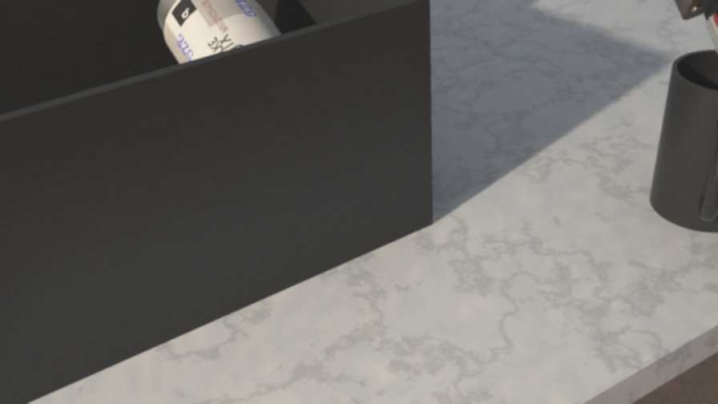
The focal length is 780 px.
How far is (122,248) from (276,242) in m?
0.100

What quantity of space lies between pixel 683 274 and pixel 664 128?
0.102 meters

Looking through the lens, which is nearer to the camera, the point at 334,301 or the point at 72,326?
the point at 72,326

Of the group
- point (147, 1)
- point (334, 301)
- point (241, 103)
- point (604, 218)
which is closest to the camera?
point (241, 103)

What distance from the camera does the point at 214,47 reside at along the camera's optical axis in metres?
0.527

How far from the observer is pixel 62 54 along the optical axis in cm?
75.8

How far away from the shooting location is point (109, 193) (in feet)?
1.361

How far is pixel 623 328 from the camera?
1.528ft

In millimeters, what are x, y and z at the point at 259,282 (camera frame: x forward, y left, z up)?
(501, 64, -52)

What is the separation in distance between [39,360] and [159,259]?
8.6cm

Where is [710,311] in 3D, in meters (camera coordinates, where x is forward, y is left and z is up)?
(0.473, -0.214, -0.067)

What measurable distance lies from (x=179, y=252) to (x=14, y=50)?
393mm

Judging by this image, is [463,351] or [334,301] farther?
[334,301]

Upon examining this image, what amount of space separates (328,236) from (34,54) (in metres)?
0.405

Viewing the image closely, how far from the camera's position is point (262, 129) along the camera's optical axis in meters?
0.450

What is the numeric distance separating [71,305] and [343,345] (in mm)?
158

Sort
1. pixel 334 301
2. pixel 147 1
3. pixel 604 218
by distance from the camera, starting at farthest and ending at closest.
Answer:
1. pixel 147 1
2. pixel 604 218
3. pixel 334 301

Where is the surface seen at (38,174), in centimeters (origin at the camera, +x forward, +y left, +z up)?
(38.9, 16.1, 1.4)

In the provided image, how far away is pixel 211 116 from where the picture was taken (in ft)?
1.403

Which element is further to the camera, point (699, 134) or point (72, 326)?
point (699, 134)

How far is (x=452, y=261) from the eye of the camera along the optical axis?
0.529m

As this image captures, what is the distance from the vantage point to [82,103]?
38.5 centimetres

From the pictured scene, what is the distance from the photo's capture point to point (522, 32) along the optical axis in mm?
860
